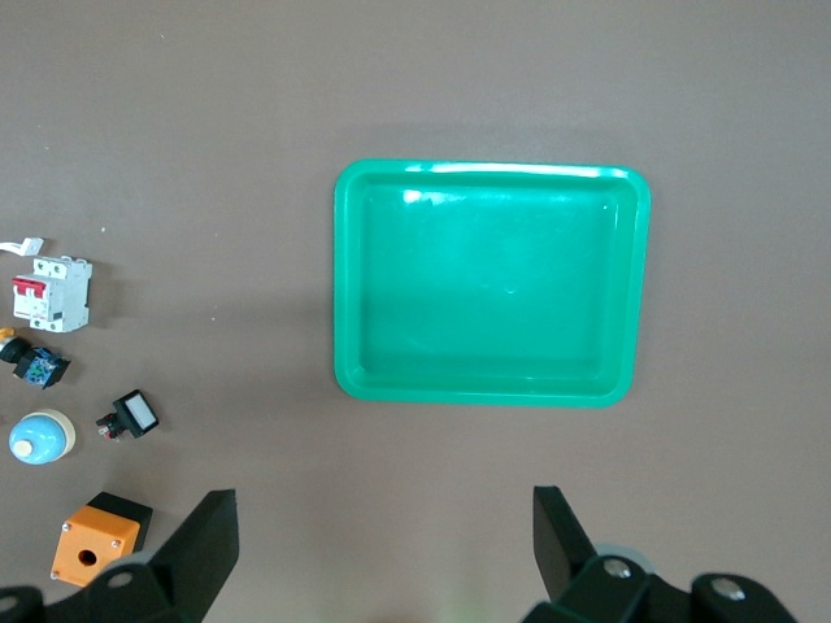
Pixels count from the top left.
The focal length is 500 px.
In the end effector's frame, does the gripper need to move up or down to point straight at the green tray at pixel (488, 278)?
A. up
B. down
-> A
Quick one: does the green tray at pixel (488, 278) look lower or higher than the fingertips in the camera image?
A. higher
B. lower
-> A
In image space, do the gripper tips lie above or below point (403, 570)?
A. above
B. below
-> A
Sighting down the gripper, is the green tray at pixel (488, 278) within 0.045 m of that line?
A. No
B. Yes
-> A
